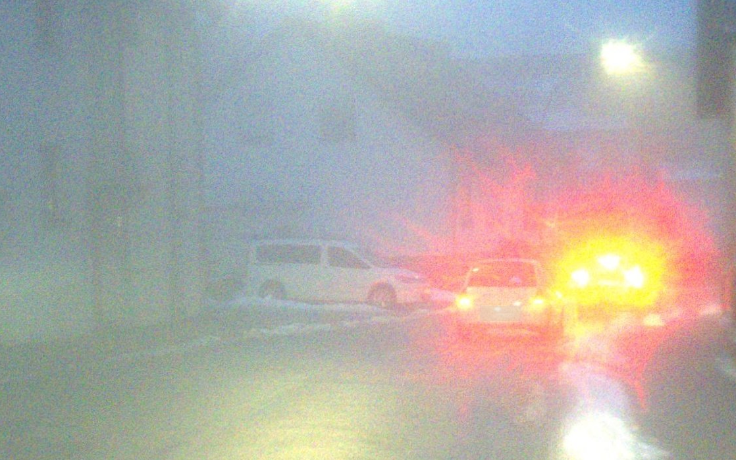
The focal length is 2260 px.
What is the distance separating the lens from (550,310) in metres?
37.7

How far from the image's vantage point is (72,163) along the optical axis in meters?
34.9

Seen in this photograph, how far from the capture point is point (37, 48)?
3193 cm

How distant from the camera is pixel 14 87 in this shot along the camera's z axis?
101ft

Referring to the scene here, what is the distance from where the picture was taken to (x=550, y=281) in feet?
124

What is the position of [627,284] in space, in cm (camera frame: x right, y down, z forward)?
(609, 127, 5326)

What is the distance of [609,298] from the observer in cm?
5337

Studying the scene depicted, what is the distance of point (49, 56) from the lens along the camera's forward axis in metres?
32.7

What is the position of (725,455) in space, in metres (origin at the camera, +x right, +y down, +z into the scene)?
(2.46, 1.55, 15.63)

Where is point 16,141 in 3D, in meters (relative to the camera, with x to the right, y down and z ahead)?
(-4.80, -1.20, 30.69)

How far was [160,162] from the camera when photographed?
133 ft

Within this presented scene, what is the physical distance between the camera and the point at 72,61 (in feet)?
112
